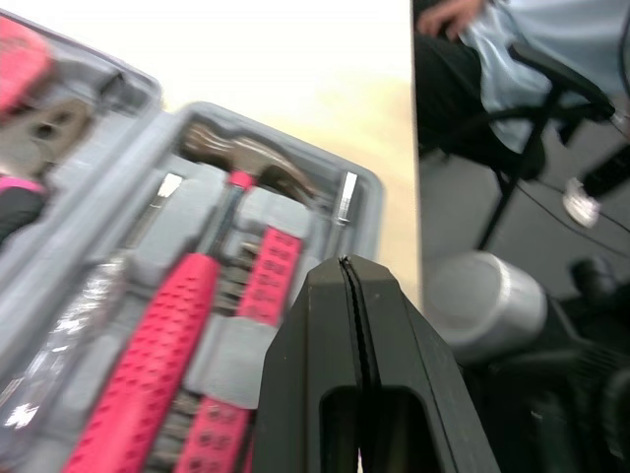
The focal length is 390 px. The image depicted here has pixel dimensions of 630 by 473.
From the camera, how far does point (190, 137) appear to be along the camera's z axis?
0.639 ft

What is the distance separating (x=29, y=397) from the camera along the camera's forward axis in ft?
0.391

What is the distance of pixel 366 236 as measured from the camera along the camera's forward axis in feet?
0.629

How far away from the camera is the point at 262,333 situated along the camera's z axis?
0.475ft

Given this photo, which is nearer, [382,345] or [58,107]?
[382,345]

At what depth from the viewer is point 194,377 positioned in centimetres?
13.4

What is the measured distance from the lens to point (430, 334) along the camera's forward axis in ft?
0.218

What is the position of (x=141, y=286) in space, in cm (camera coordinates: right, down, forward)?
(-6.7, 1.8, 14.8)

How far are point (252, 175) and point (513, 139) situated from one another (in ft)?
2.659

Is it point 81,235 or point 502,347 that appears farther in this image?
point 502,347

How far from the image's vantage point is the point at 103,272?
0.145 m

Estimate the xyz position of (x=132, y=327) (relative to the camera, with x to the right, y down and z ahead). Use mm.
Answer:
(-66, 32, 139)

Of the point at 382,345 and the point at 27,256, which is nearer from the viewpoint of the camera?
the point at 382,345

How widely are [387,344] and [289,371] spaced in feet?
0.054

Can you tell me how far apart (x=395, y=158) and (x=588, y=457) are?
0.199 meters

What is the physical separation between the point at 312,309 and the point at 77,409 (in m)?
0.101

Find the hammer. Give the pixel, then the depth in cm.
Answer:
(183, 316), 14.0 cm

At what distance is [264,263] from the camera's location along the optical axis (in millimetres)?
163
